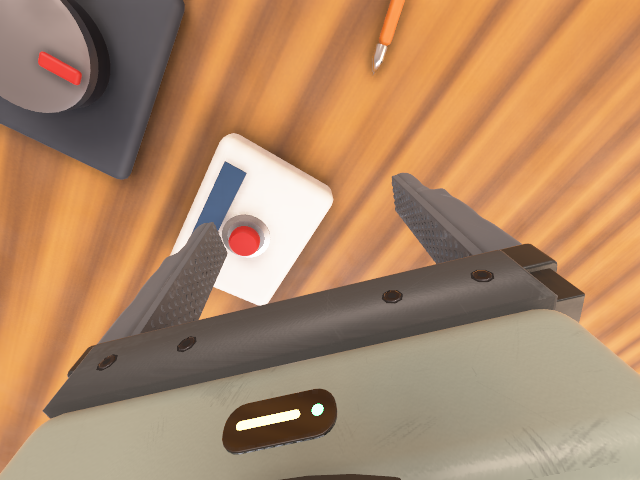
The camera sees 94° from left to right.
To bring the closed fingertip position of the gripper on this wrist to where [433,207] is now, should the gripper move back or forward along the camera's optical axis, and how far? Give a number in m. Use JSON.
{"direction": "back", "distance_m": 0.058}

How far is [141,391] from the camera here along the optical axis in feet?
0.207

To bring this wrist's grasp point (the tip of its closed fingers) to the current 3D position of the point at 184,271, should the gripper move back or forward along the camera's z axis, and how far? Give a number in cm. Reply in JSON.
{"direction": "back", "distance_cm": 4.9}

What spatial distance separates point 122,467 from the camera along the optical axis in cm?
4.8

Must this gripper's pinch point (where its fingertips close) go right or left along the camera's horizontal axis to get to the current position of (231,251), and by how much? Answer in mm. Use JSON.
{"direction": "left", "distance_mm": 59}

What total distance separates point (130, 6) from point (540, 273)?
0.788ft

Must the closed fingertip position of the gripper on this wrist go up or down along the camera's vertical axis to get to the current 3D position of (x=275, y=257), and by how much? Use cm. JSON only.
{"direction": "down", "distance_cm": 2.9}

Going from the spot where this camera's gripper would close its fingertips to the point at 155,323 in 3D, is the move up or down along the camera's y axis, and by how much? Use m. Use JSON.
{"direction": "down", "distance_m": 0.045}

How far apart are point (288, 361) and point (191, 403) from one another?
0.063ft

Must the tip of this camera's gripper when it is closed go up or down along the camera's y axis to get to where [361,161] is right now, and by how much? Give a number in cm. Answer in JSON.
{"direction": "up", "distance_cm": 4.7}

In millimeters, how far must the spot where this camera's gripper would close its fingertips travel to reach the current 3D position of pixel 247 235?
51

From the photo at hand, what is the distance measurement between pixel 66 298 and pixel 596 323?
54.9 cm

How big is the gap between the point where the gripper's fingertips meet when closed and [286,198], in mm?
35

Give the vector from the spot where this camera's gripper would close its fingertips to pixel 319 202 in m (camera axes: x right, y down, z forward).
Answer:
(0.009, -0.013, 0.031)

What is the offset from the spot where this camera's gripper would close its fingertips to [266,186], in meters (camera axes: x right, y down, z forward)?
(-0.029, -0.023, 0.023)

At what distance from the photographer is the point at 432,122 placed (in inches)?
8.77

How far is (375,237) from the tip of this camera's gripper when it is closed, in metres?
0.100

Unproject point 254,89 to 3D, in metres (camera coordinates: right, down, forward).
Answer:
(-0.046, -0.105, 0.207)

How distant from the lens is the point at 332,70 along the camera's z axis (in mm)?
204

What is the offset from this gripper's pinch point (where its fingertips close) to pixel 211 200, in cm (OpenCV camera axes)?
(-6.7, -1.3, 2.4)
